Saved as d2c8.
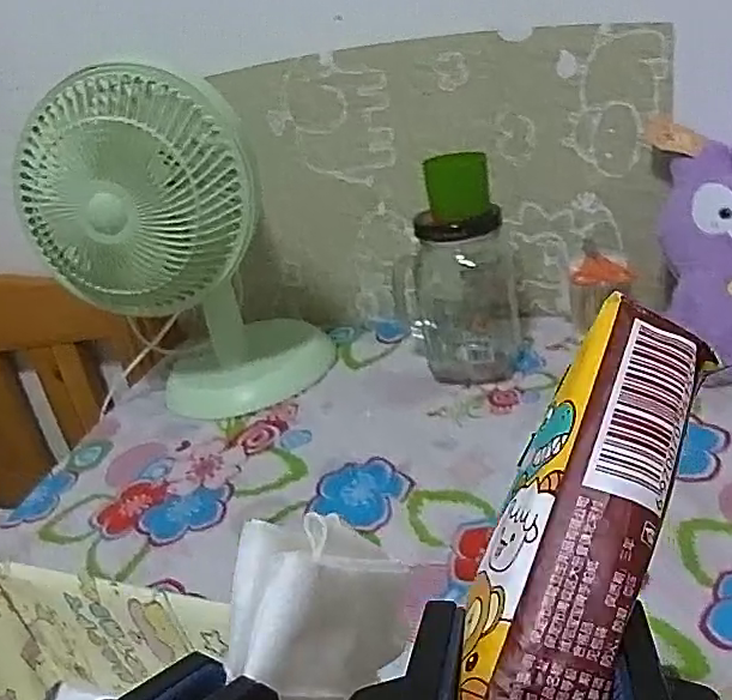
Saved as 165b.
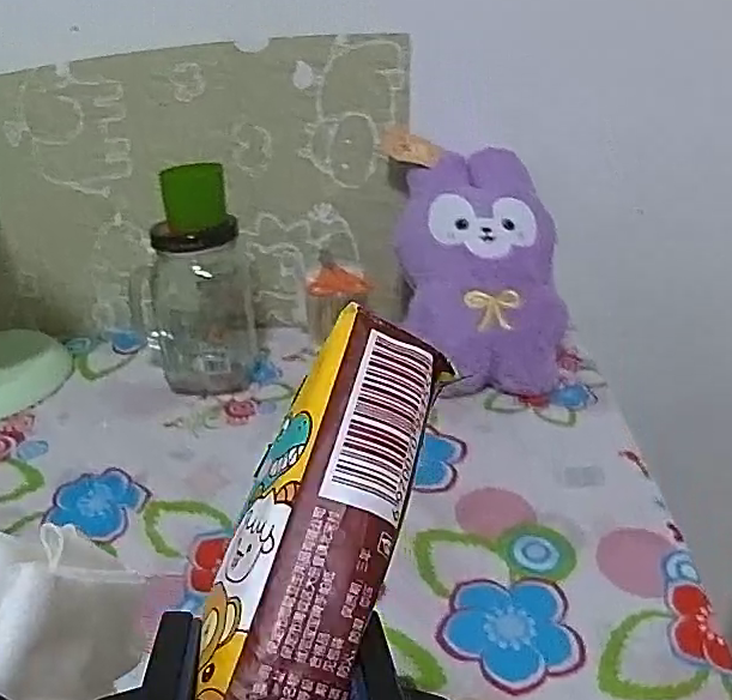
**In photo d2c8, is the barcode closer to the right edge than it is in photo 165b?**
yes

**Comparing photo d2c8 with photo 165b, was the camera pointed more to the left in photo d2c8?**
yes

